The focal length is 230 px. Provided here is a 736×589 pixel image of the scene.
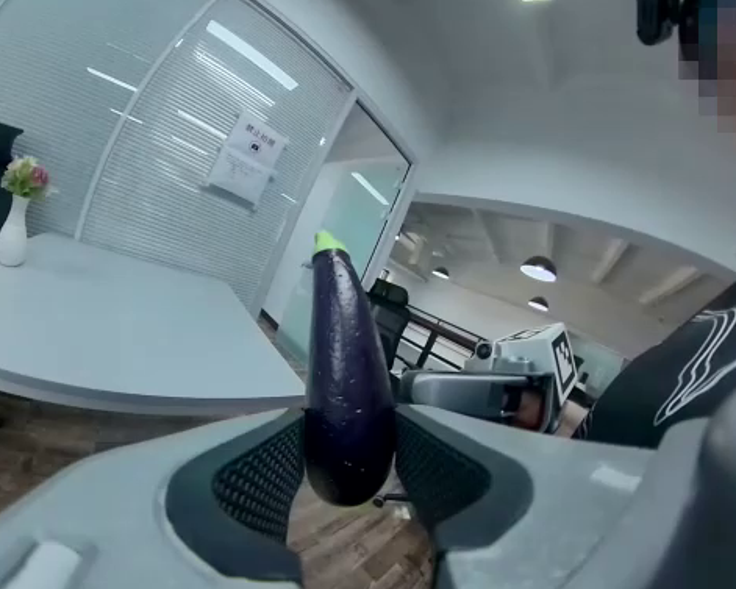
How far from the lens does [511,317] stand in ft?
16.109

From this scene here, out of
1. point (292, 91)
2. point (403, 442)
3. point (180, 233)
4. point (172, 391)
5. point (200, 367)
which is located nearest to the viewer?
point (403, 442)

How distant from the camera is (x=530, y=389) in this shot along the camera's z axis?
177mm

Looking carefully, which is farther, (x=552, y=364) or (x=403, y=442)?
(x=552, y=364)

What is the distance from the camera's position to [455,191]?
2043mm

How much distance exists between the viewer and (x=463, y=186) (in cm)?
200.4

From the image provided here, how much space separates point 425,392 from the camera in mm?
159

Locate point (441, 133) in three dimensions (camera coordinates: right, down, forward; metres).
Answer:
(0.863, -1.856, 2.362)

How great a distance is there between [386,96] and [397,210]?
1.077 meters

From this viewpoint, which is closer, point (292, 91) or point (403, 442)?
point (403, 442)

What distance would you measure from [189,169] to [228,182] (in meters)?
0.231

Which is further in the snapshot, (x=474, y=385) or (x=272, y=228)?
(x=272, y=228)

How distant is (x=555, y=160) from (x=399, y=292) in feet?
5.781

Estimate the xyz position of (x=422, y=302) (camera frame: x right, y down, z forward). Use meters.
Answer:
(1.314, 0.188, 5.596)

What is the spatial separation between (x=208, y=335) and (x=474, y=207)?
2.233 meters

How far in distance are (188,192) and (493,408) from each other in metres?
1.518

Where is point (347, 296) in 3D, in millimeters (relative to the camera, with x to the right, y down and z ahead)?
(-10, 1, 118)

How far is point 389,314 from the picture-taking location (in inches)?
77.34

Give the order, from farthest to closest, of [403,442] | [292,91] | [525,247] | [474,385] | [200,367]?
1. [525,247]
2. [292,91]
3. [200,367]
4. [474,385]
5. [403,442]

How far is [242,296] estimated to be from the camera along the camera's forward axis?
144.7 cm

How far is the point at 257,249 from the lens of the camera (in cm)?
142.7

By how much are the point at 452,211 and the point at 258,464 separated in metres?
4.884

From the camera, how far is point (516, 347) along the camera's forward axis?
208 millimetres
